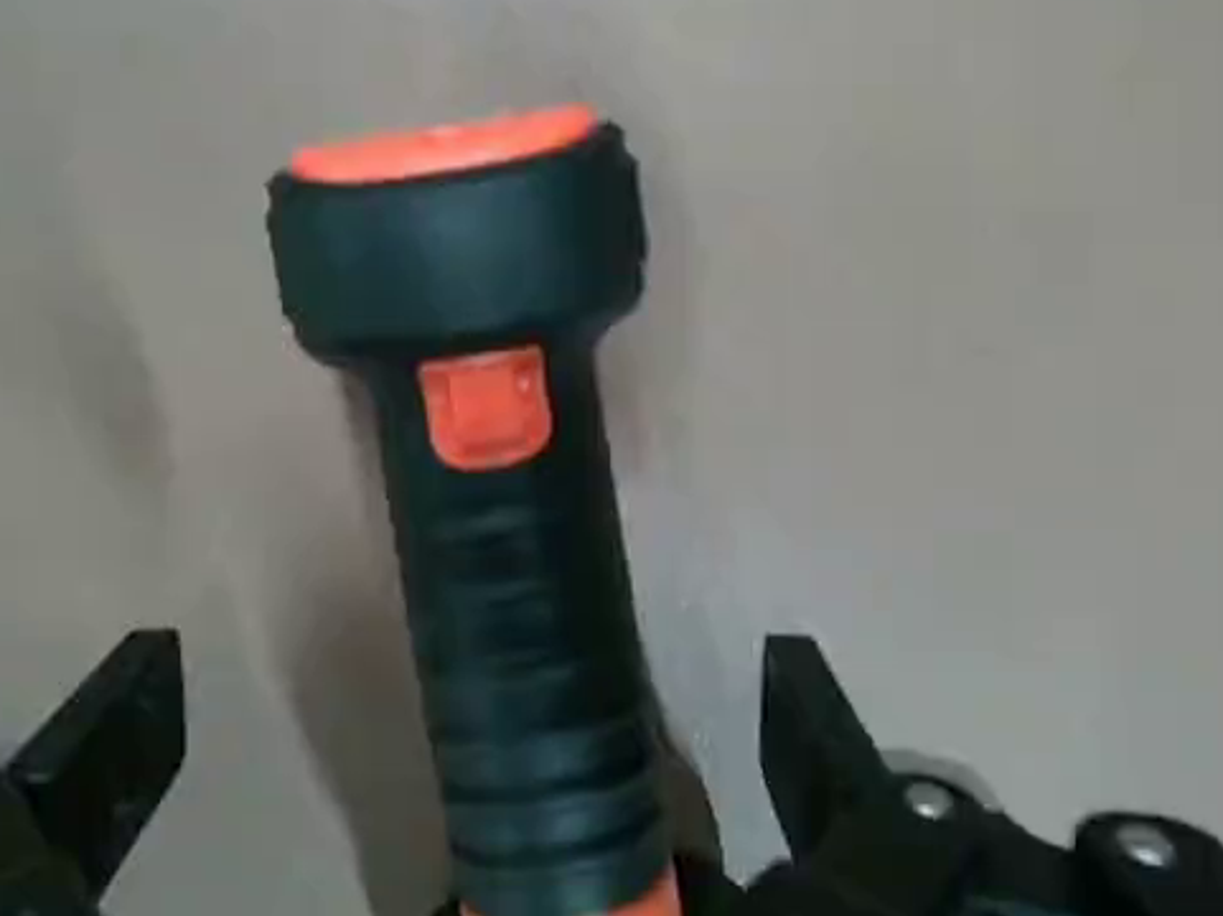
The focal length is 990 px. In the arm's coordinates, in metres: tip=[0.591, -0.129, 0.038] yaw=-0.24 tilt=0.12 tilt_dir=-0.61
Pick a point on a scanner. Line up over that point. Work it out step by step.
Scanner: pixel (476, 497)
Going straight down, the gripper lands at: (478, 649)
Gap right in the image ≈ 0.000 m
Gap up in the image ≈ 0.035 m
Image right, in the arm's axes = (cos(yaw), sin(yaw)) = (cos(-0.24), sin(-0.24)) = (0.971, -0.238)
Image up, in the arm's axes = (-sin(yaw), cos(yaw)) = (0.238, 0.971)
Move = gap right × image right + gap up × image up = 0.000 × (0.971, -0.238) + 0.035 × (0.238, 0.971) = (0.008, 0.034) m
Target = tip + move = (0.591, -0.129) + (0.008, 0.034) = (0.599, -0.095) m
Length of the move = √(0.008² + 0.034²) = 0.035 m
Lined up before moving (within 0.02 m)? 0.035 ≥ 0.02, so no
